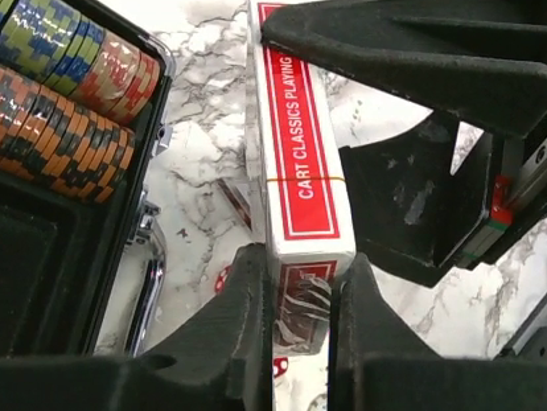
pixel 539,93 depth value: 12.5 cm
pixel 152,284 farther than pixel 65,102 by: 4.3 cm
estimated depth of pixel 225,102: 34.9 cm
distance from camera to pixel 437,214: 21.3 cm
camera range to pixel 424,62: 13.1 cm
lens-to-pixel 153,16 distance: 32.9 cm
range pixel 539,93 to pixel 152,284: 20.6 cm
